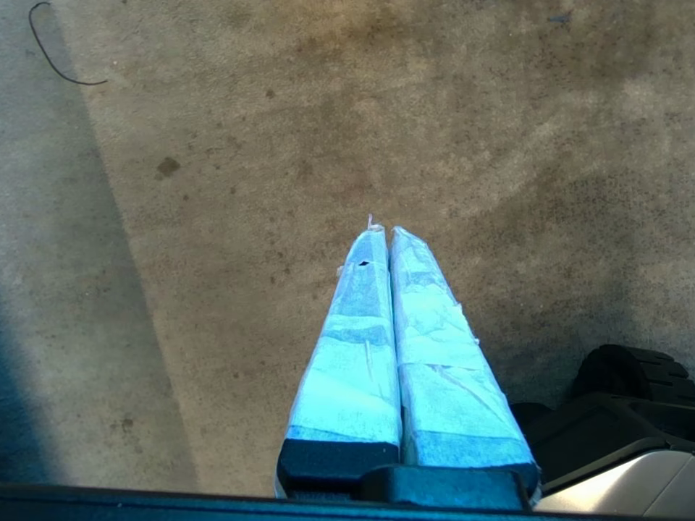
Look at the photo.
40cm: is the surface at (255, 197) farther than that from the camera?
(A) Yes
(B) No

A

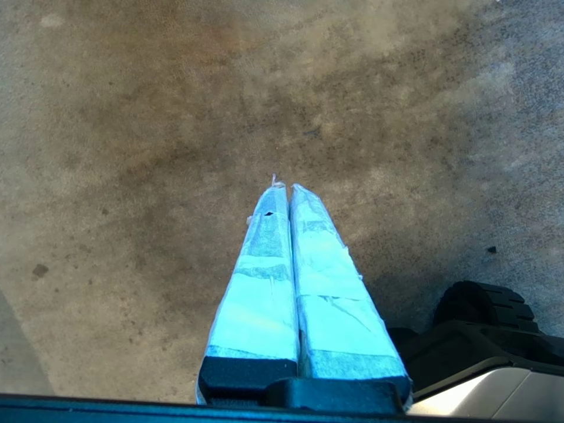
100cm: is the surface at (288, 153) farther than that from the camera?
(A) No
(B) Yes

A

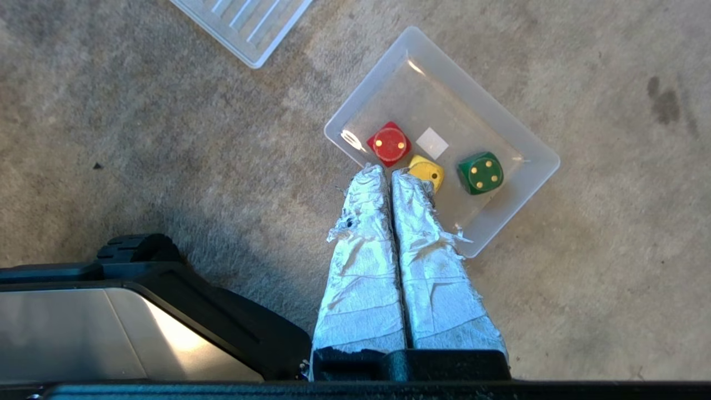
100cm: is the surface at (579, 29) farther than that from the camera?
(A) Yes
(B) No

B

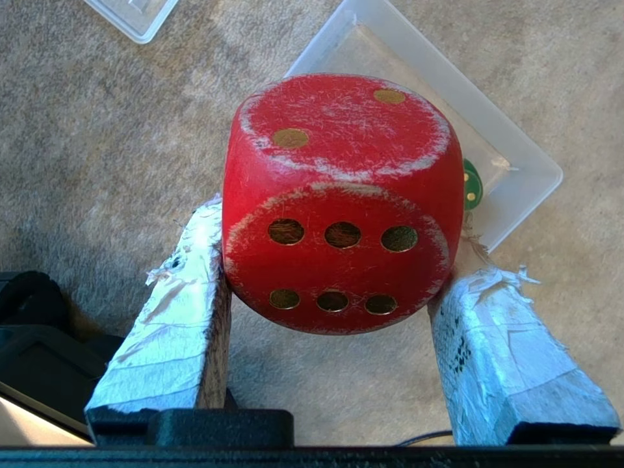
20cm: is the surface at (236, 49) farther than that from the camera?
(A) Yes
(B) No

A

